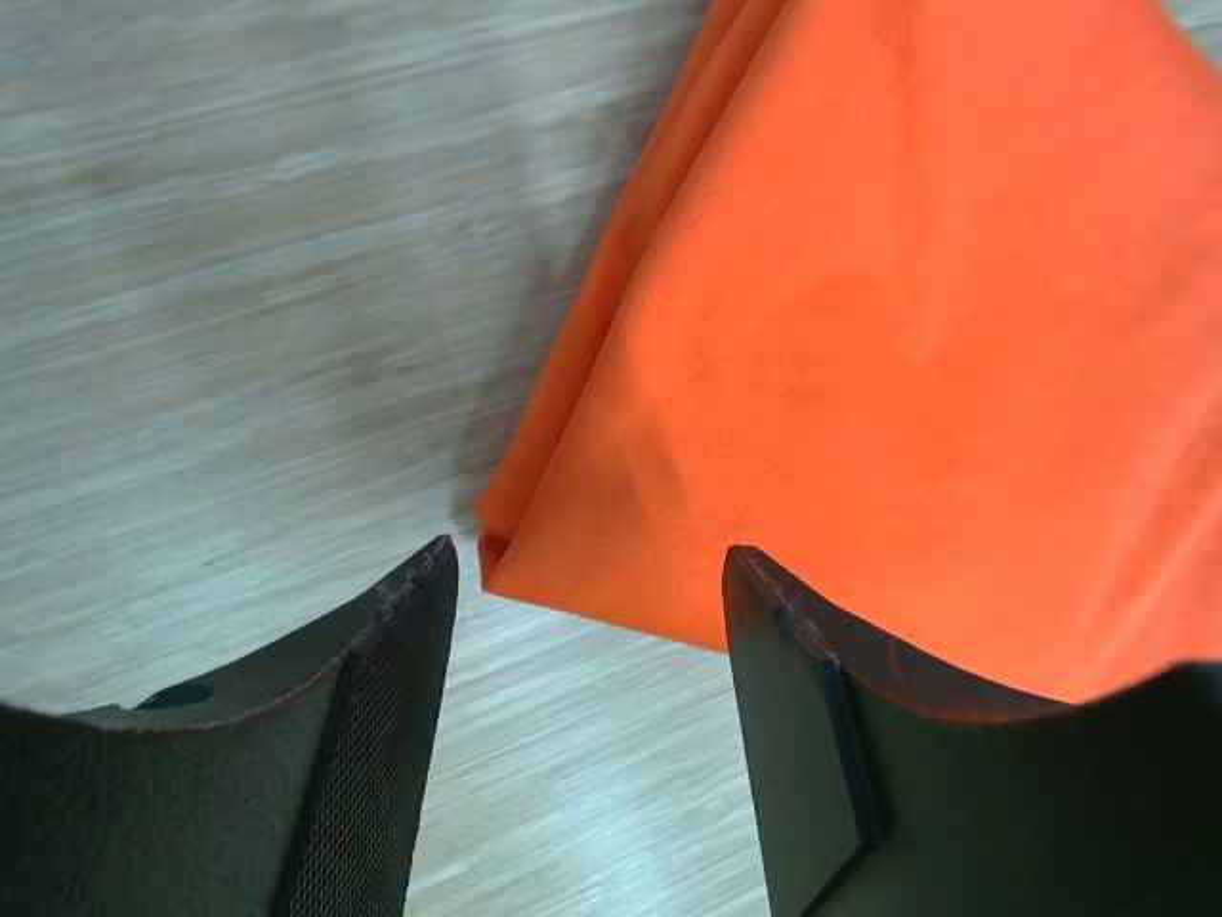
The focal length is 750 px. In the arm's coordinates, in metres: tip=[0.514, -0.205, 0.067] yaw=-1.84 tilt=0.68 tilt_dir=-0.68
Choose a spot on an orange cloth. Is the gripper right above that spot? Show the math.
Orange cloth: pixel (892, 333)
Going straight down, the gripper lands at: (560, 511)
Gap right in the image ~ 0.088 m
Gap up in the image ~ 0.039 m
Image right, in the arm's axes = (cos(yaw), sin(yaw)) = (cos(-1.84), sin(-1.84)) = (-0.266, -0.964)
Image up, in the arm's axes = (-sin(yaw), cos(yaw)) = (0.964, -0.266)
Move = gap right * image right + gap up * image up = 0.088 * (-0.266, -0.964) + 0.039 * (0.964, -0.266) = (0.014, -0.095) m
Target = tip + move = (0.514, -0.205) + (0.014, -0.095) = (0.528, -0.300) m
Length of the move = sqrt(0.014**2 + (-0.095)**2) = 0.096 m
Lined up (within 0.02 m)? 0.096 >= 0.02, so no
